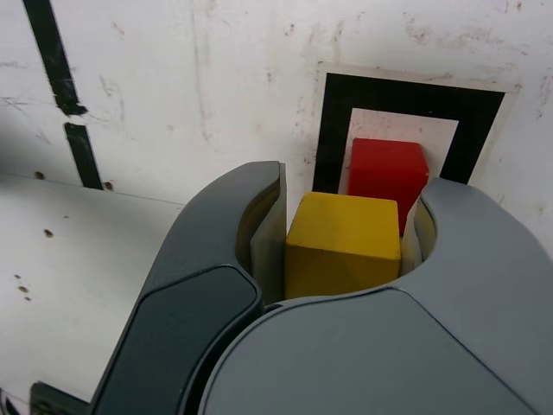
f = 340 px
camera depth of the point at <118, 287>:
13.5 in
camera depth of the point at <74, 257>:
13.0 in
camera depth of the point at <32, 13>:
8.2 in
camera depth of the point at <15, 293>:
15.3 in
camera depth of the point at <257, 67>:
7.8 in
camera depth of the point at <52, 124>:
9.9 in
